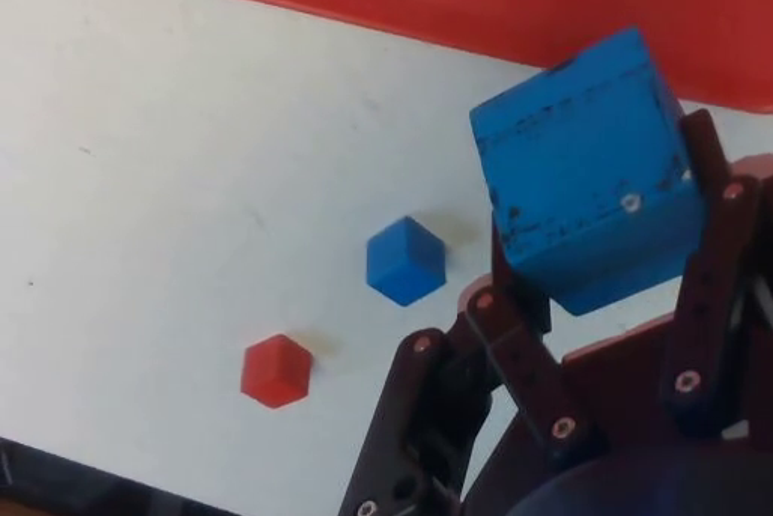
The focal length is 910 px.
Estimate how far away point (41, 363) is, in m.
0.559
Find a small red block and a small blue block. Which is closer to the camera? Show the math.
Small red block: at (275, 378), depth ≈ 52.4 cm
Small blue block: at (406, 254), depth ≈ 44.4 cm
Depths: 44.4 < 52.4
Closer to the camera: small blue block
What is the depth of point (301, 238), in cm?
47.2
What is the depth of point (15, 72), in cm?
38.6
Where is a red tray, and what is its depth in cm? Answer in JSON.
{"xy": [760, 24], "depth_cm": 37.1}
